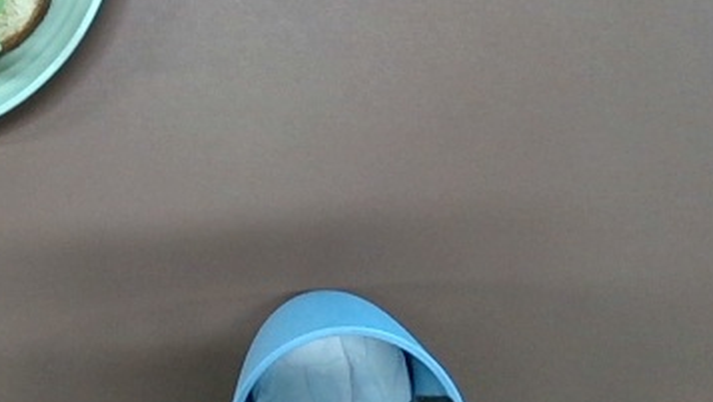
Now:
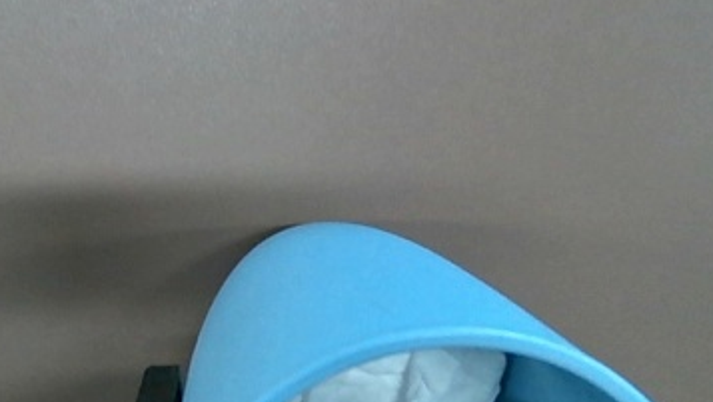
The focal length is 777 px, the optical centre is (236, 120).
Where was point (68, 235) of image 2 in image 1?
[177, 324]
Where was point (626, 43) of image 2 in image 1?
[508, 193]
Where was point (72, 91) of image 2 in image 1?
[175, 242]
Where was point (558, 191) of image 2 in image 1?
[471, 286]
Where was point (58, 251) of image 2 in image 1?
[172, 333]
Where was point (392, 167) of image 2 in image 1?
[365, 276]
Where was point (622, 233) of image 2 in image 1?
[515, 310]
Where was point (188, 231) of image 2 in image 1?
[246, 319]
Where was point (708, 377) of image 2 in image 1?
[581, 400]
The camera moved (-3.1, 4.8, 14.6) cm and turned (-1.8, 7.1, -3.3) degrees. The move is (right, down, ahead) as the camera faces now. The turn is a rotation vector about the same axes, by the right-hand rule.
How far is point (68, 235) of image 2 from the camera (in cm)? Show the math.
In image 1: (177, 324)
Lens distortion: small
Without the rotation = (177, 324) rotated by (1.8, -7.1, 3.3) degrees = (68, 295)
Parallax in y = 295 - 235 = 60 px
Pixels from centre = 295 - 120 = 175 px
Depth = (focal length * move down - pixels from centre * move ahead) / parallax = (777 * 4.8 - 175 * 14.6) / 60 = (3729.6 - 2555) / 60 = 1174.6 / 60 = 19.6 cm
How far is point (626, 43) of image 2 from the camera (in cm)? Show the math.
In image 1: (508, 193)
Lens distortion: small
Without the rotation = (508, 193) rotated by (1.8, -7.1, 3.3) degrees = (400, 179)
Parallax in x = 400 - 626 = -226 px
Pixels from centre = 400 - 236 = 164 px
Depth = (focal length * move right - pixels from centre * move ahead) / parallax = (777 * (-3.1) - 164 * 14.6) / (-226) = (-2408.7 - 2394.4) / (-226) = -4803.1 / (-226) = 21.3 cm
